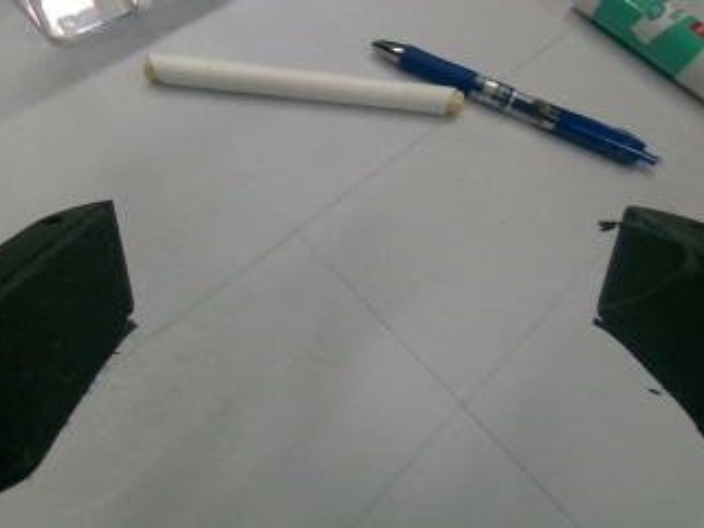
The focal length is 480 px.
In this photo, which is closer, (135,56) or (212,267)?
(212,267)

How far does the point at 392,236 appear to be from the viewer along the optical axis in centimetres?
20.0

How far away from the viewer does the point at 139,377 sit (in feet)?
0.53

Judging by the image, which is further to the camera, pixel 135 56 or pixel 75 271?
pixel 135 56

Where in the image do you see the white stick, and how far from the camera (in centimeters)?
(304, 86), 21.8 centimeters

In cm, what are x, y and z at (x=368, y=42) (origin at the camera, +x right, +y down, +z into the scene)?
(0.8, -11.4, 24.6)

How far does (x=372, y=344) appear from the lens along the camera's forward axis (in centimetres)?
18.0

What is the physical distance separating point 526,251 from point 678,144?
114 mm

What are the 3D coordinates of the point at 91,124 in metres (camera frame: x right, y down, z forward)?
(-0.113, -0.061, 0.202)

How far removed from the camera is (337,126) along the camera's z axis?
8.67 inches

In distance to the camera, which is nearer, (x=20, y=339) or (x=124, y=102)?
(x=20, y=339)

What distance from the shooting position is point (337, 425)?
16.5 centimetres

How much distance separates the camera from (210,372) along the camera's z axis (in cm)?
16.6

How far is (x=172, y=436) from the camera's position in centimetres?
15.6

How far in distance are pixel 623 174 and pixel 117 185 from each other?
0.756 ft

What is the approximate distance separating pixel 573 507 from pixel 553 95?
0.19m

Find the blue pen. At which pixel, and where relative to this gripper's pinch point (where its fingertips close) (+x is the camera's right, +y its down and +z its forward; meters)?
(513, 102), offset (0.077, -0.073, 0.124)

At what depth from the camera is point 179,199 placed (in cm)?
19.3

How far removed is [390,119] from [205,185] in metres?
0.09
